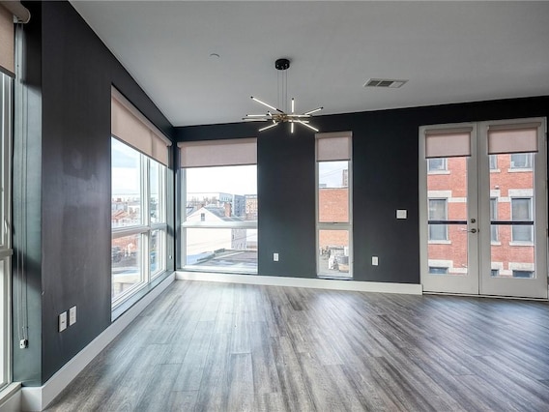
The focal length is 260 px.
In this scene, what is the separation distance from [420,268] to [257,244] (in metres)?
2.57

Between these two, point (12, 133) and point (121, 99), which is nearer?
point (12, 133)

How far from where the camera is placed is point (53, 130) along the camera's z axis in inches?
66.2

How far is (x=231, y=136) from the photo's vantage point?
4.52m

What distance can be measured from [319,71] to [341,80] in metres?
0.39

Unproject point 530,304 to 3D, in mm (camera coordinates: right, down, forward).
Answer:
(3406, 1312, 3648)

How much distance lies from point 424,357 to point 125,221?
11.3 feet

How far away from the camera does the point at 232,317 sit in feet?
9.89

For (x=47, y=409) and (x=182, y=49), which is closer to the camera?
(x=47, y=409)

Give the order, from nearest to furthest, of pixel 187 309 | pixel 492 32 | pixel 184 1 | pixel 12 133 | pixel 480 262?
pixel 12 133
pixel 184 1
pixel 492 32
pixel 187 309
pixel 480 262

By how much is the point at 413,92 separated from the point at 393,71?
0.77 m

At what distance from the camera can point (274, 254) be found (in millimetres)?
4396

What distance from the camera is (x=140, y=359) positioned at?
2127 mm

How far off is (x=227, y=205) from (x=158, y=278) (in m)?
1.64

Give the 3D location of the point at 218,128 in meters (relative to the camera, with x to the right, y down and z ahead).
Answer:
(-1.00, -1.38, 4.56)

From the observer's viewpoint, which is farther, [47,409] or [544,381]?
[544,381]

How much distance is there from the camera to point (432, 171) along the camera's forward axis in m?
4.10

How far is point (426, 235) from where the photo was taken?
406 centimetres

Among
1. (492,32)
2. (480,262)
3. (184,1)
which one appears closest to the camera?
(184,1)

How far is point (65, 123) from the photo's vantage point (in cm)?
181

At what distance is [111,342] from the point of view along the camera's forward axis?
7.81 ft

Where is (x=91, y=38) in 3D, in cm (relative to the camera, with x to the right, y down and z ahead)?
(-156, -142, 213)

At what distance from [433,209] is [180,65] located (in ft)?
13.1
